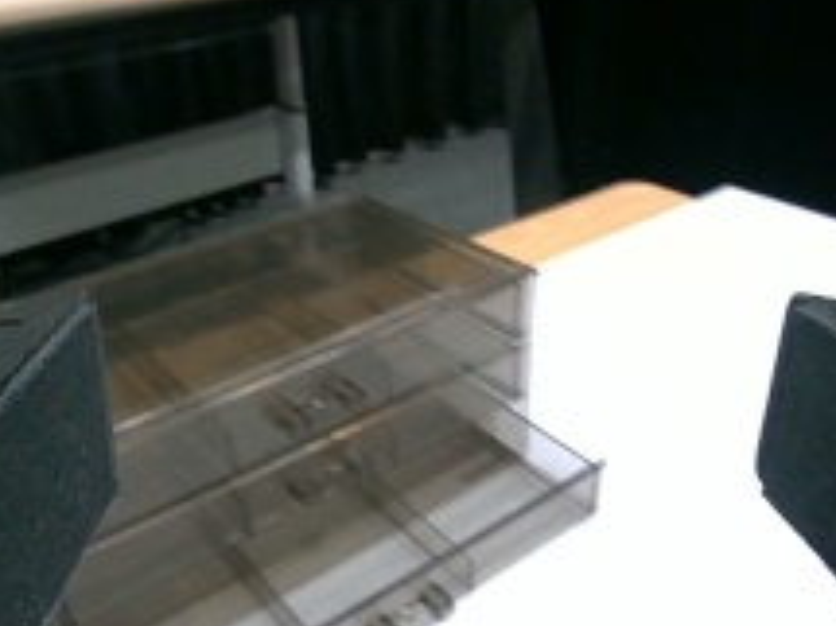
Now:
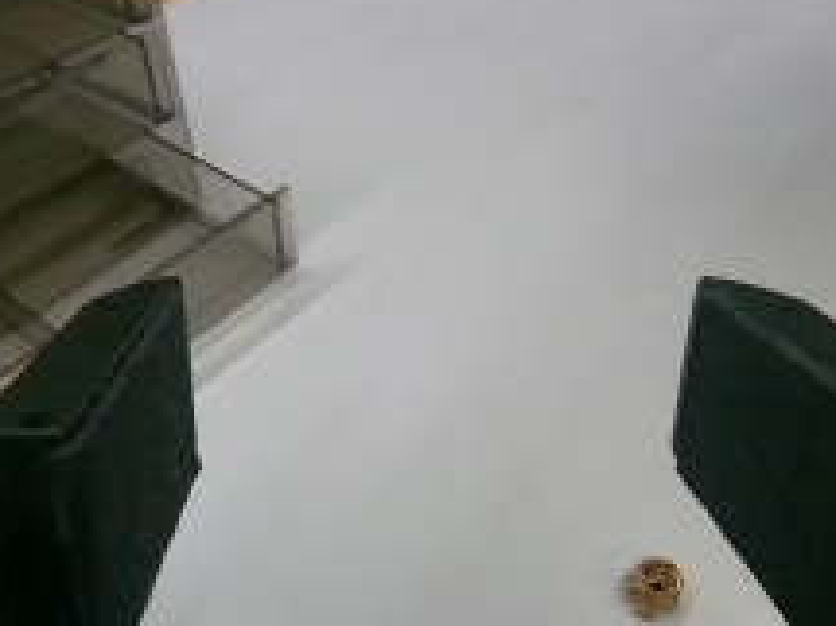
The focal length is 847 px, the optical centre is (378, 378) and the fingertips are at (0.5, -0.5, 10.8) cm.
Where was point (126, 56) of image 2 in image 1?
[505, 359]
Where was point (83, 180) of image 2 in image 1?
[457, 434]
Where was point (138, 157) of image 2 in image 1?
[492, 421]
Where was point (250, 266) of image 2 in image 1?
[567, 509]
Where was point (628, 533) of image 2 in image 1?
out of view
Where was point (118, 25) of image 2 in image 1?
[507, 340]
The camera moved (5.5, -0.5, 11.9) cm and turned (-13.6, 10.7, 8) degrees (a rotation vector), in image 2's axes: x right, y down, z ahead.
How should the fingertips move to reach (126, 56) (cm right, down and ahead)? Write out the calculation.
In image 1: (505, 359)
Lens distortion: small
Corrected for the turn = (505, 359) rotated by (13.6, -10.7, -8) degrees = (329, 147)
Disparity in x = 329 − 126 = 203 px
Pixels from centre = 329 − 378 = -49 px
Depth = (focal length × move right − pixels from centre × move ahead) ÷ disparity = (847 × 5.5 − (-49) × 11.9) ÷ 203 = (4658.5 − (-583.1)) ÷ 203 = 5241.6 ÷ 203 = 25.8 cm
Right of the camera = (x − centre x) × depth ÷ focal length = (126 − 378) × 25.8 ÷ 847 = -7.7 cm
Down from the camera = (y − centre y) × depth ÷ focal length = (56 − 378) × 25.8 ÷ 847 = -9.8 cm
Offset = (right, down, depth) − fingertips = (-7.7, -9.8, 25.8) − (0.5, -0.5, 10.8) = (-8.2, -9.3, 15.0) cm
Between the fingers? no
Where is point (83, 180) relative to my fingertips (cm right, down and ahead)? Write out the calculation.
In image 1: (457, 434)
Lens distortion: small
Corrected for the turn = (457, 434) rotated by (13.6, -10.7, -8) degrees = (291, 231)
Disparity in x = 291 − 83 = 208 px
Pixels from centre = 291 − 378 = -87 px
Depth = (focal length × move right − pixels from centre × move ahead) ÷ disparity = (847 × 5.5 − (-87) × 11.9) ÷ 208 = (4658.5 − (-1035.3)) ÷ 208 = 5693.8 ÷ 208 = 27.4 cm
Right of the camera = (x − centre x) × depth ÷ focal length = (83 − 378) × 27.4 ÷ 847 = -9.5 cm
Down from the camera = (y − centre y) × depth ÷ focal length = (180 − 378) × 27.4 ÷ 847 = -6.4 cm
Offset = (right, down, depth) − fingertips = (-9.5, -6.4, 27.4) − (0.5, -0.5, 10.8) = (-10.0, -5.9, 16.6) cm
Between the fingers? no
